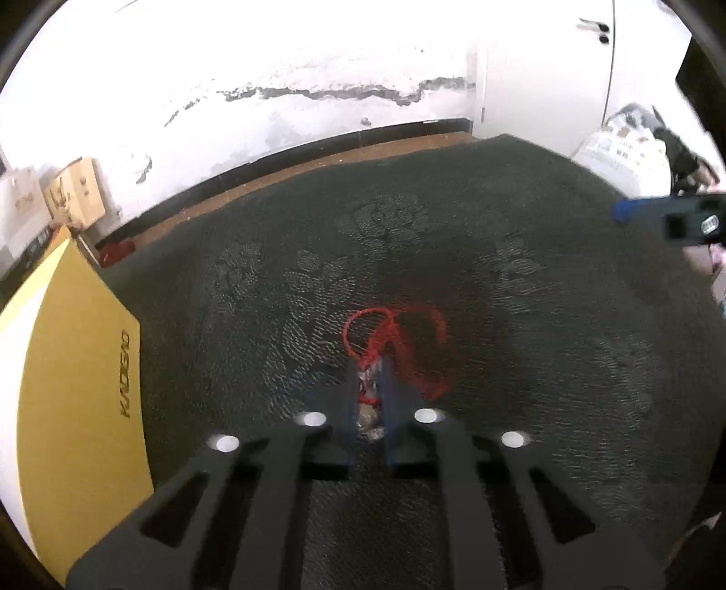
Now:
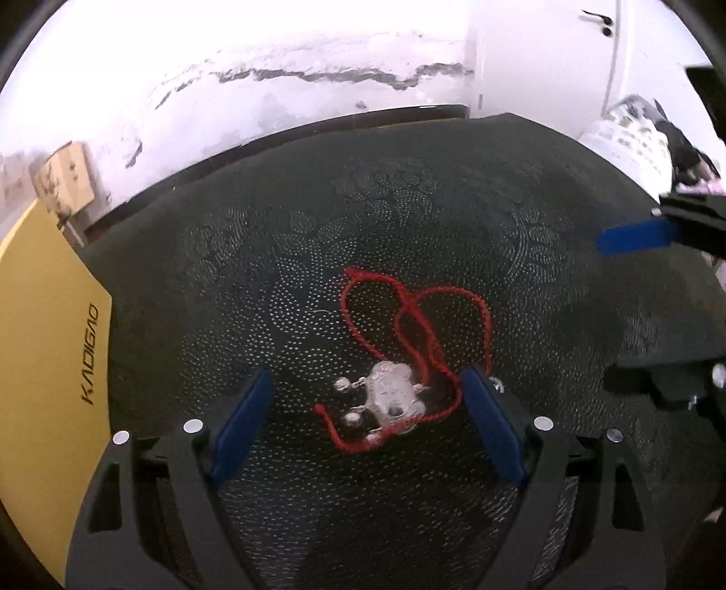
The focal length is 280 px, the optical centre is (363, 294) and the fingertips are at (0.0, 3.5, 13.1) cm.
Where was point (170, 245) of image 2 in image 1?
[191, 278]
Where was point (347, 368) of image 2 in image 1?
[346, 389]
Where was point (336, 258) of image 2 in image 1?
[337, 295]
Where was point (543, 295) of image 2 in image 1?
[517, 326]
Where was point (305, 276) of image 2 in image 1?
[311, 311]
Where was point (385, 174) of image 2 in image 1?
[382, 212]
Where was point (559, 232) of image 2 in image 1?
[541, 262]
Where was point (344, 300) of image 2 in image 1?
[345, 333]
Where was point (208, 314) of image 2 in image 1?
[228, 343]
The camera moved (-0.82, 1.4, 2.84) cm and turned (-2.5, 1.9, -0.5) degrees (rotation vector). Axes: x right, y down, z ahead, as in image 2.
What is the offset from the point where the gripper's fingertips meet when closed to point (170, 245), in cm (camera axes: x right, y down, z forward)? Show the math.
In image 1: (191, 278)
Lens distortion: too large to triangulate
Depth by eye ≈ 19.0 cm
Right of the camera ≈ -16.1 cm
Down from the camera ≈ -4.1 cm
Offset = (right, down, depth) − fingertips = (-16.1, -4.1, 19.0) − (0.0, 3.5, 13.1) = (-16.1, -7.6, 5.9) cm
Between the fingers? no
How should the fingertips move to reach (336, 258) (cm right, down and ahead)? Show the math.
In image 1: (337, 295)
Lens distortion: small
Corrected for the turn = (337, 295) rotated by (2.5, -1.9, 0.5) degrees = (328, 282)
Parallax in y = 282 − 258 = 24 px
Pixels from centre = 282 − 294 = -12 px
Depth = (focal length × move down − pixels from centre × move ahead) ÷ parallax = (280 × 1.4 − (-12) × 2.84) ÷ 24 = (392 − (-34.08)) ÷ 24 = 426.08 ÷ 24 = 17.8 cm
Right of the camera = (x − centre x) × depth ÷ focal length = (336 − 363) × 17.8 ÷ 280 = -1.7 cm
Down from the camera = (y − centre y) × depth ÷ focal length = (258 − 294) × 17.8 ÷ 280 = -2.3 cm
Offset = (right, down, depth) − fingertips = (-1.7, -2.3, 17.8) − (0.0, 3.5, 13.1) = (-1.7, -5.8, 4.7) cm
Between the fingers? no
